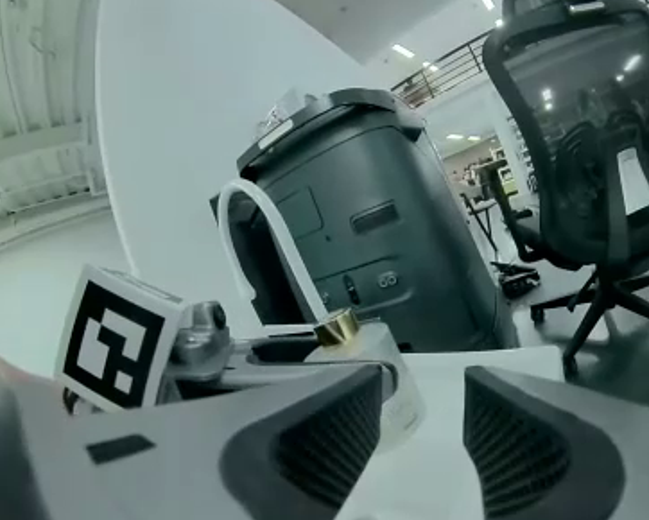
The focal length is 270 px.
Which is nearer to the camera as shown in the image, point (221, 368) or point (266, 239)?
point (221, 368)

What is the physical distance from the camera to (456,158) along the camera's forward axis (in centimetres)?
434.6

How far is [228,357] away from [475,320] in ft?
2.159

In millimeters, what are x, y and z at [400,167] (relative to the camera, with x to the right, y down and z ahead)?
(180, -232, 632)

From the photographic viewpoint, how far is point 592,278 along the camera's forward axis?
23.50 inches

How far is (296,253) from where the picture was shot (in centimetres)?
34.1

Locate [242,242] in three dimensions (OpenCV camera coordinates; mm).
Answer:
(-323, -64, 1117)

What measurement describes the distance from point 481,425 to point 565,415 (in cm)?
4.2

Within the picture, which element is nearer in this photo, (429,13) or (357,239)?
(357,239)

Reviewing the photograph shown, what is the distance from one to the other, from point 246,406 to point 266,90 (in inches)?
92.21

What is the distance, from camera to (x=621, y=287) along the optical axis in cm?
55.8

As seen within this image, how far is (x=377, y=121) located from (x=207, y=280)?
0.597 m

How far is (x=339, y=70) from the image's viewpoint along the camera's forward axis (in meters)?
2.623

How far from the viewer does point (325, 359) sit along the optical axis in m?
0.173

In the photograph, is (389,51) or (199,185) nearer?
(199,185)

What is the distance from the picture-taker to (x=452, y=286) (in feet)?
2.093

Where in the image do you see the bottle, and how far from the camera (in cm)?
(404, 400), 17.4 cm

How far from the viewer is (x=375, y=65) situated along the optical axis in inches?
195.92
